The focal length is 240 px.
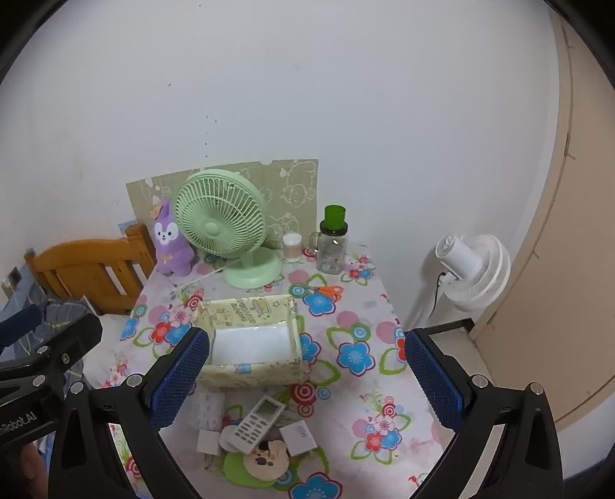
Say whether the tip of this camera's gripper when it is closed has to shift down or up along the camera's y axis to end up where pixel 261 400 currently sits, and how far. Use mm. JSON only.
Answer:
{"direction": "down", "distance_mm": 209}

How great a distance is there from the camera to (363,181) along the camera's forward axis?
2.141 ft

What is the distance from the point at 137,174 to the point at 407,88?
817mm

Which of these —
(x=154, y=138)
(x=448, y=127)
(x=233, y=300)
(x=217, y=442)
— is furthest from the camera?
(x=448, y=127)

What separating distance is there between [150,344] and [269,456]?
382 mm

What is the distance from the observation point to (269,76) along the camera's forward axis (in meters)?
0.445

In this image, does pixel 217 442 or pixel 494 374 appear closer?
pixel 217 442

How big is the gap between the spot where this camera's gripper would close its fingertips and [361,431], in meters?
0.346

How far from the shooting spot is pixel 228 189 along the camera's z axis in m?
0.410

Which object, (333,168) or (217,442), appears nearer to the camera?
(217,442)

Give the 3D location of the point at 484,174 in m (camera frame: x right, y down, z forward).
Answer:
(0.657, -0.326, 0.643)

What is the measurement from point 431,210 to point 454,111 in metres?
0.358

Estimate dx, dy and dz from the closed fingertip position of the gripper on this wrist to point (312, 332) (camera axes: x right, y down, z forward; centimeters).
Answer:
(1.4, 11.8, 38.4)

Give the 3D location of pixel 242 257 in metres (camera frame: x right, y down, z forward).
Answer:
(-0.175, -0.014, 0.636)

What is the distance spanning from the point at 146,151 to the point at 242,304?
522 millimetres

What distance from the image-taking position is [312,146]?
57.7 centimetres

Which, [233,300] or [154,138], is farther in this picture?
[154,138]

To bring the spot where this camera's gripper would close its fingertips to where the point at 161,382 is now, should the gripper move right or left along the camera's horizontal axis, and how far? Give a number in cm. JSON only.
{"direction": "left", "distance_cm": 5.2}

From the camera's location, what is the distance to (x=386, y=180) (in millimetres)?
655

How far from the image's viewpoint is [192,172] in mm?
578

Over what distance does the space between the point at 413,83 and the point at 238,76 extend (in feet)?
1.520

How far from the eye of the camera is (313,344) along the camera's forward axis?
48.7 cm

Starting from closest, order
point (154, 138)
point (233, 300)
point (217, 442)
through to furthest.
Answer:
point (217, 442) < point (233, 300) < point (154, 138)

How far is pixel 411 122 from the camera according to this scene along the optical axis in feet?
1.768

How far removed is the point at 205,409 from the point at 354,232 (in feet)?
2.145

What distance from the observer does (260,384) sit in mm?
387

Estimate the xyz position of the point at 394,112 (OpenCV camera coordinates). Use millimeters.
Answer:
(244, -414, 522)
